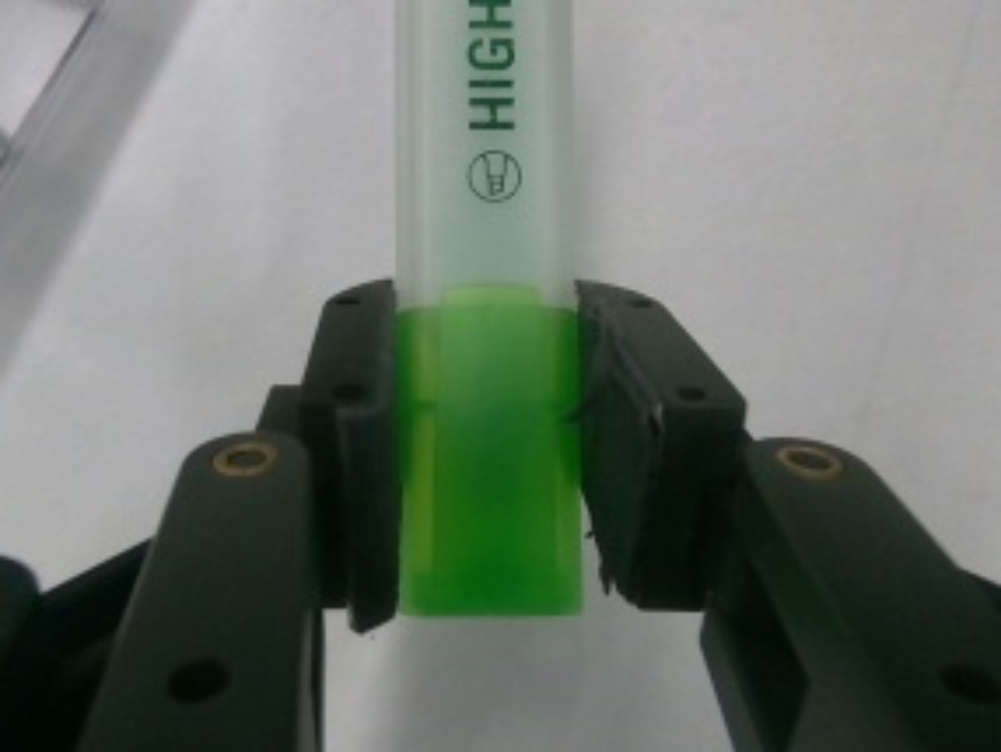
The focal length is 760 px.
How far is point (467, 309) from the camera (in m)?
0.091
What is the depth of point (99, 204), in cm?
17.1
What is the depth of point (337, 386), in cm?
8.2
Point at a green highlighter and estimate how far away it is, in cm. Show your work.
Pixel: (488, 323)
Opposite edges: (404, 308), (572, 306)
Span in the image = √((572 − 404)² + (308 − 306)²) = 168 px
Physical span ≈ 2.1 cm
Distance from the camera = focal length × physical span ÷ span in the image = 760 × 2.1 ÷ 168 = 9.5 cm
